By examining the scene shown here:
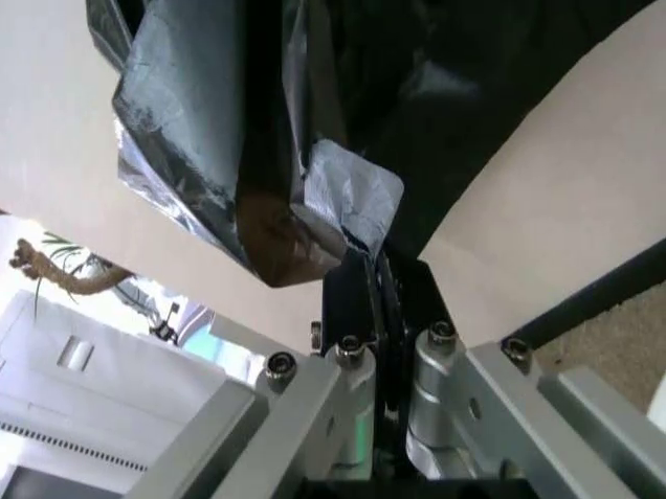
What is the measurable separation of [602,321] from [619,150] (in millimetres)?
233

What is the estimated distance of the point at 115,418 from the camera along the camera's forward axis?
1.03 meters

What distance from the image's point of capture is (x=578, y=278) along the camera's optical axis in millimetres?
479

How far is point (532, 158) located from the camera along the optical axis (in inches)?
14.91

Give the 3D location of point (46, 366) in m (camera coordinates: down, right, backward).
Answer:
(0.261, -0.849, -0.988)

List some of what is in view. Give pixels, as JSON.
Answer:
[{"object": "bag", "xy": [250, 156]}]

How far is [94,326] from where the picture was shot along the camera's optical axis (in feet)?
3.58

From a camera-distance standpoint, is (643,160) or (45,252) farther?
(45,252)

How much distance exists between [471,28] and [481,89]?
0.04 meters

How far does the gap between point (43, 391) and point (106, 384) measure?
15.3 cm

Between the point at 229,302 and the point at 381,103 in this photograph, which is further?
the point at 229,302

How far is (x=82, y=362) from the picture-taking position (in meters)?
1.04

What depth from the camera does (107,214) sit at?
20.90 inches

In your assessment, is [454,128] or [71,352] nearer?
[454,128]

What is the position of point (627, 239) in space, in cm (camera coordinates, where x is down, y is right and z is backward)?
(-1.0, 37.0, -42.5)

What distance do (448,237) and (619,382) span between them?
27.4cm

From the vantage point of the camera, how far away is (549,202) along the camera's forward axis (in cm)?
41.0

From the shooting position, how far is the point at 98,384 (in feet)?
3.41
